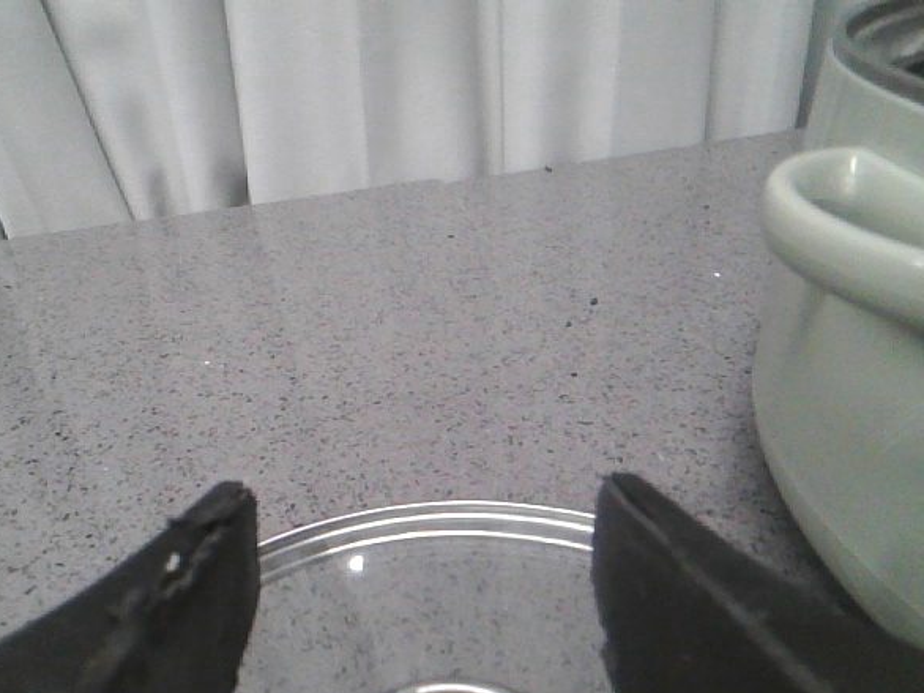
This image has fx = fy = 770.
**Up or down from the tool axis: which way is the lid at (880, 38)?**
up

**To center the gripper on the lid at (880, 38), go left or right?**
right

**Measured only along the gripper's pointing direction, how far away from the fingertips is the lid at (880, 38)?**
approx. 0.127 metres

